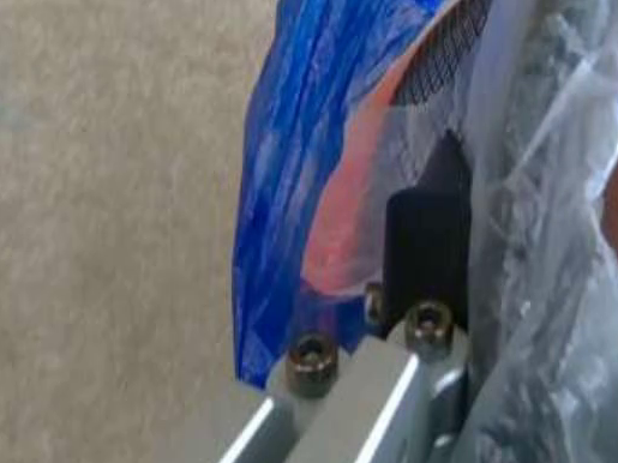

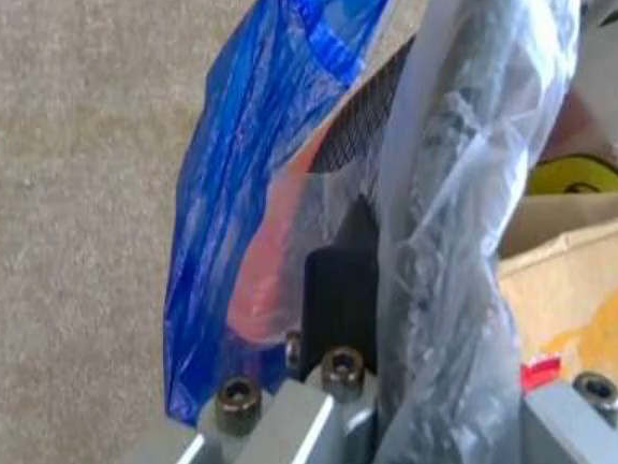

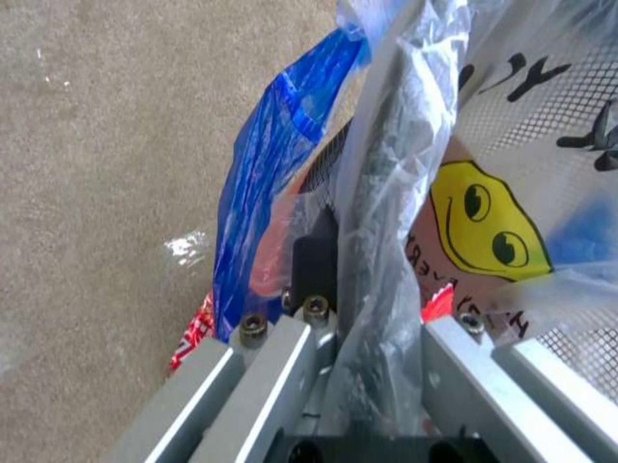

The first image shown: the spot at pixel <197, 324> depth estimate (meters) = 0.448
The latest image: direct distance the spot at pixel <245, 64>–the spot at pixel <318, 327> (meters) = 0.447
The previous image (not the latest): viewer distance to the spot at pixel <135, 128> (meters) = 0.512
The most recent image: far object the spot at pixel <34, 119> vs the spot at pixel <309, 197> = spot at pixel <34, 119>
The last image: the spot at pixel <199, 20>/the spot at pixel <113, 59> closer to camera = spot at pixel <113, 59>
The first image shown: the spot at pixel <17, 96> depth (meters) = 0.453
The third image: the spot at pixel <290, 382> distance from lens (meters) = 0.079
